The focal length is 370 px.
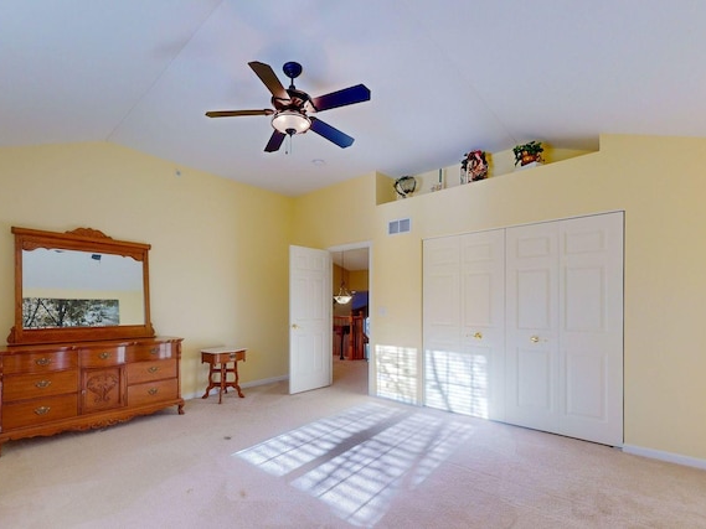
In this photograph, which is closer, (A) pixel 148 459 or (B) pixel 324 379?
(A) pixel 148 459

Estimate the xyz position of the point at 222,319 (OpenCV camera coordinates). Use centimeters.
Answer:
(-187, 78, 523)

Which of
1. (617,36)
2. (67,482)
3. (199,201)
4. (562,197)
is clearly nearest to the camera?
(617,36)

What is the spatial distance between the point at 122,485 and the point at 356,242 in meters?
3.70

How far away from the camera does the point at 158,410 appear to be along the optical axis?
4.05 meters

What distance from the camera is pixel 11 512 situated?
220 cm

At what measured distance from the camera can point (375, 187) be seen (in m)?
5.12

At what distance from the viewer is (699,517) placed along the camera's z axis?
2312mm

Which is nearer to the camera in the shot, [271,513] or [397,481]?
[271,513]

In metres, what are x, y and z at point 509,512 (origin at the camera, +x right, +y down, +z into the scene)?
(0.96, 1.53, 2.32)

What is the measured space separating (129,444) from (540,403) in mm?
3879

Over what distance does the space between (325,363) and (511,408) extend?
8.71 ft

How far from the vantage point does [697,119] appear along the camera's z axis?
278cm

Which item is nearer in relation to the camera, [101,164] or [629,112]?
[629,112]

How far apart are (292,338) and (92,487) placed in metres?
2.80

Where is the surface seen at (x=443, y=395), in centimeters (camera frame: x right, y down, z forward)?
(106, 154, 438)

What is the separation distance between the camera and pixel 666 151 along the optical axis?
3.16 meters

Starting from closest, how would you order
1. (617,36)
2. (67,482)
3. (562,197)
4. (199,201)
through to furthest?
(617,36) → (67,482) → (562,197) → (199,201)

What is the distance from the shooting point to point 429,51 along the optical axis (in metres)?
2.75

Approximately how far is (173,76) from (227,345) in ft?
11.8

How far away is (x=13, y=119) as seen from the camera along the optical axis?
297cm

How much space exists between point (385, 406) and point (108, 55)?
4.30 meters

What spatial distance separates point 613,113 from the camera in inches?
119
